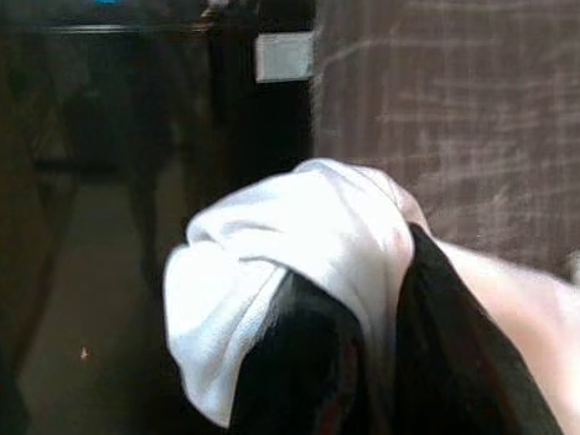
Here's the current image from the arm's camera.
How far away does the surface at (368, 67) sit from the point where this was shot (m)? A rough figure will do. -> Estimated at 0.28 meters.
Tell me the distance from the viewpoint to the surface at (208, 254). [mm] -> That's 83 millimeters.
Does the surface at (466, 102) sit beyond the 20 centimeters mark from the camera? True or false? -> true
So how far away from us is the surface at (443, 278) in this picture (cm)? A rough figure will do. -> It's about 7 centimeters away.
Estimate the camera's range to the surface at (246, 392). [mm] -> Close to 60 millimeters.
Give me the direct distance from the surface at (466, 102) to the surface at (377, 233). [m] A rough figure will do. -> They're about 0.25 meters apart.
